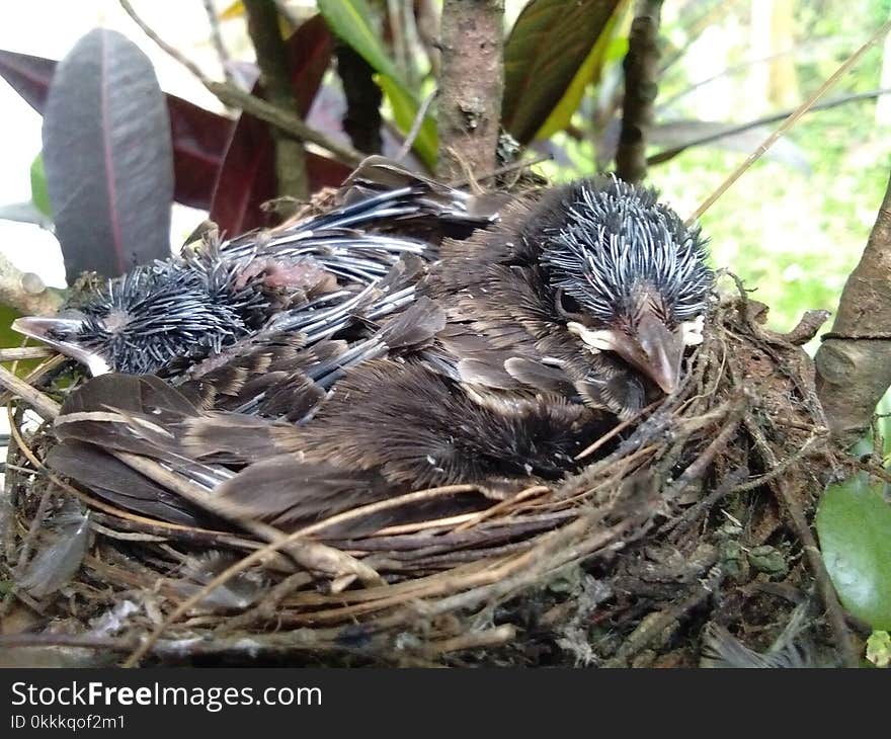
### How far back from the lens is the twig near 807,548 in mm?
The twig near 807,548 sits about 135 millimetres away.

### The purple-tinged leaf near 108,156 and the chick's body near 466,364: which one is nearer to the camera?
The chick's body is closest.

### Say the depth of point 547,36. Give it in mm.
Close to 196 millimetres.

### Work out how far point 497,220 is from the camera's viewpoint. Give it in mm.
Point 497,220 sits about 176 millimetres away.

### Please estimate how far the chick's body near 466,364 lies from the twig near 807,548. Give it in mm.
They're about 53 millimetres apart.

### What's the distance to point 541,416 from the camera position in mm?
It's 147 millimetres away.

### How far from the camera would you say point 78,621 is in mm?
Roughly 139 millimetres from the viewpoint.

